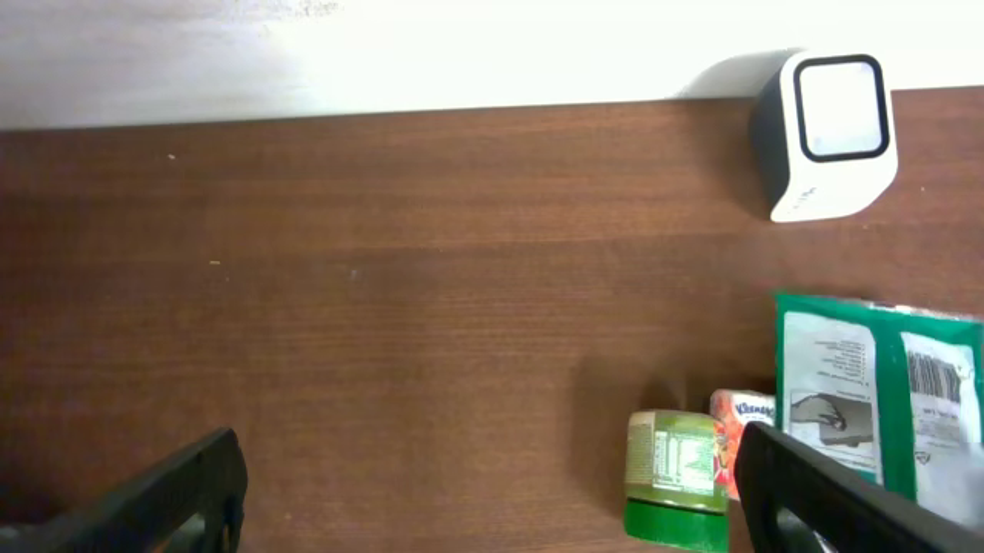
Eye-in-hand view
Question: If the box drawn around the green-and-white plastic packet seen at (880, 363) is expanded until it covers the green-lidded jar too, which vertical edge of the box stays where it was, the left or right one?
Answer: right

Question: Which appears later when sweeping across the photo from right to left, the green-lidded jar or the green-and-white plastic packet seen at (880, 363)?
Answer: the green-lidded jar

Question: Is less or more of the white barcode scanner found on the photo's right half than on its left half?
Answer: more

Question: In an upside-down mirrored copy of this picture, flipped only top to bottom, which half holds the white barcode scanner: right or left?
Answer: right

